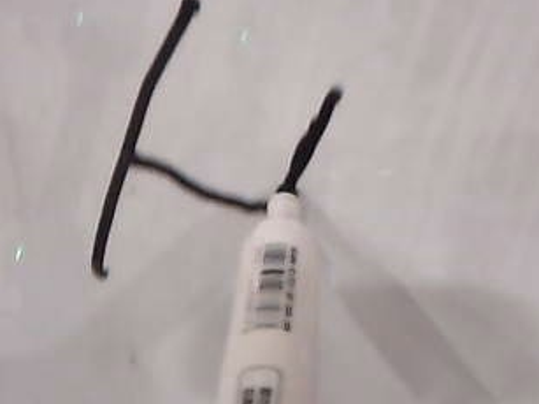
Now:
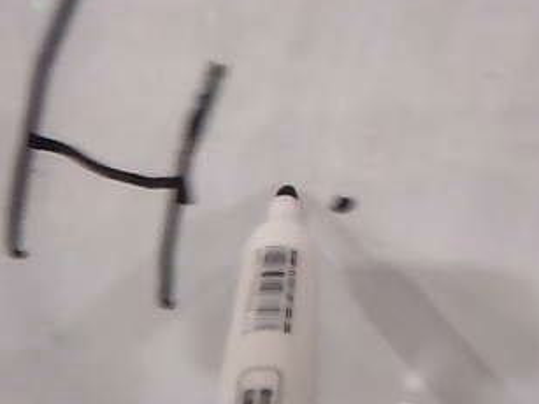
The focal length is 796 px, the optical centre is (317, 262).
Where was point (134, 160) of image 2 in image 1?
[234, 182]
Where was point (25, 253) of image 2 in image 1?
[106, 273]
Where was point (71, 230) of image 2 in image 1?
[160, 251]
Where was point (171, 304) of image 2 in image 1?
hidden
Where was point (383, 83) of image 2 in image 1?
[507, 113]
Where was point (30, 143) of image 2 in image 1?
[126, 160]
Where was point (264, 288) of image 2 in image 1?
moved
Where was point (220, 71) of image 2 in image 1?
[333, 94]
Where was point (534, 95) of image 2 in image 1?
out of view
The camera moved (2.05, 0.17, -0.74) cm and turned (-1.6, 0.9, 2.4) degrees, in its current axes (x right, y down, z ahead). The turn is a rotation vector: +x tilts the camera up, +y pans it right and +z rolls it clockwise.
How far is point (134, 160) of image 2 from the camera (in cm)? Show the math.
In image 1: (234, 182)
Lens distortion: small
Corrected for the turn = (234, 182) rotated by (1.6, -0.9, -2.4) degrees = (217, 163)
Parallax in x = 217 - 134 = 83 px
Pixels from centre = 217 - 317 = -100 px
Depth = (focal length * move right - pixels from centre * move ahead) / parallax = (796 * 2.05 - (-100) * (-0.74)) / 83 = (1631.8 - 74) / 83 = 1557.8 / 83 = 18.8 cm
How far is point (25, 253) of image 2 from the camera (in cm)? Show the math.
In image 1: (106, 273)
Lens distortion: small
Corrected for the turn = (106, 273) rotated by (1.6, -0.9, -2.4) degrees = (93, 260)
Parallax in x = 93 - 25 = 68 px
Pixels from centre = 93 - 317 = -224 px
Depth = (focal length * move right - pixels from centre * move ahead) / parallax = (796 * 2.05 - (-224) * (-0.74)) / 68 = (1631.8 - 165.76) / 68 = 1466.04 / 68 = 21.6 cm
